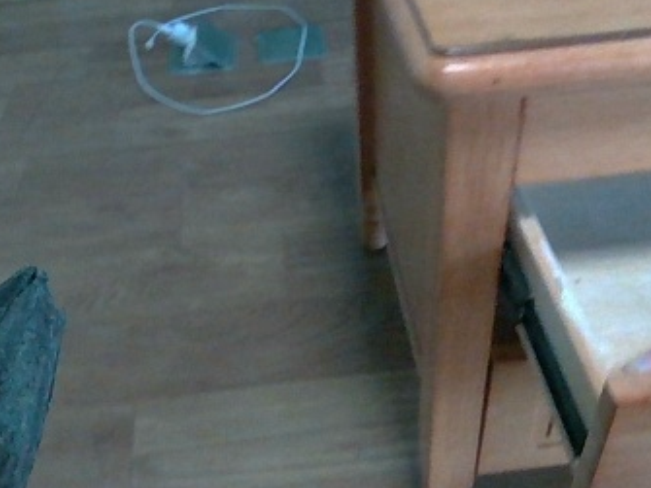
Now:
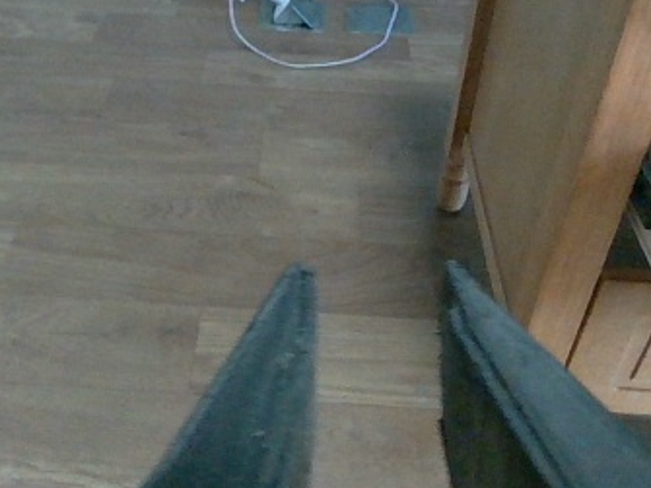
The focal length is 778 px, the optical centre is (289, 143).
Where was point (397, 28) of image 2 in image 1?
[308, 50]
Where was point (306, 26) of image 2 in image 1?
[215, 65]
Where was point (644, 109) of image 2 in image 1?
[488, 216]
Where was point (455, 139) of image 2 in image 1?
[364, 182]
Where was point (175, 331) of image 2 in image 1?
[110, 435]
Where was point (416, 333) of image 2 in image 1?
[351, 392]
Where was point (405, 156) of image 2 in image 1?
[327, 194]
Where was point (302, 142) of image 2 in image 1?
[222, 197]
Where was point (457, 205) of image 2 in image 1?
[380, 243]
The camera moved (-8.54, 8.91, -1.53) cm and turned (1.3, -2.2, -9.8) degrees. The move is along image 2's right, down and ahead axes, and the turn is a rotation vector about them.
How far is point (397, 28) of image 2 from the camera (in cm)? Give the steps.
Match in image 1: (308, 50)
Lens distortion: small
With the camera's turn undone = (308, 50) rotated by (-1.3, 2.2, 9.8) degrees = (352, 75)
Shift in y = 75 - 28 = 47 px
Pixels from centre = 75 - 143 = -68 px
Depth = (focal length * move down - pixels from centre * move ahead) / shift = (778 * 8.91 - (-68) * (-1.53)) / 47 = (6931.98 - 104.04) / 47 = 6827.94 / 47 = 145.3 cm
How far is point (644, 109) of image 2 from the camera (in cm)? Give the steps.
Match in image 1: (488, 216)
Lens distortion: small
With the camera's turn undone = (488, 216) rotated by (-1.3, 2.2, 9.8) degrees = (504, 270)
Shift in y = 270 - 109 = 161 px
Pixels from centre = 270 - 143 = 127 px
Depth = (focal length * move down - pixels from centre * move ahead) / shift = (778 * 8.91 - 127 * (-1.53)) / 161 = (6931.98 - (-194.31)) / 161 = 7126.29 / 161 = 44.3 cm
